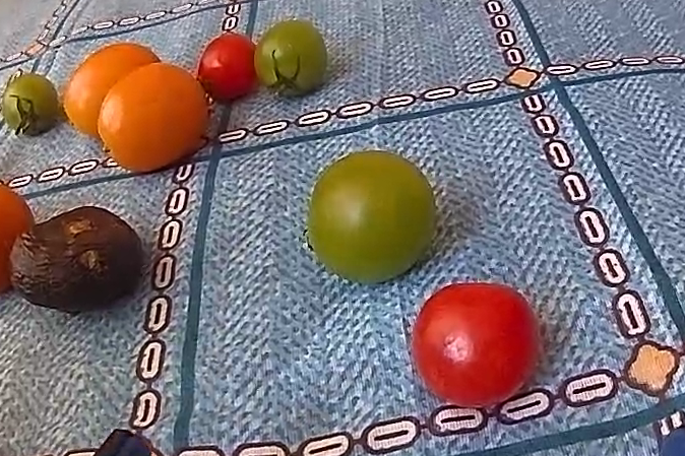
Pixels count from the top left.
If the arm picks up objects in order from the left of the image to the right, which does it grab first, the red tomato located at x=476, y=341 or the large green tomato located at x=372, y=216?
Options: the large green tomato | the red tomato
the large green tomato
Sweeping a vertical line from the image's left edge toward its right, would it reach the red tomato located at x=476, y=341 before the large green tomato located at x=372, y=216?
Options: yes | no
no
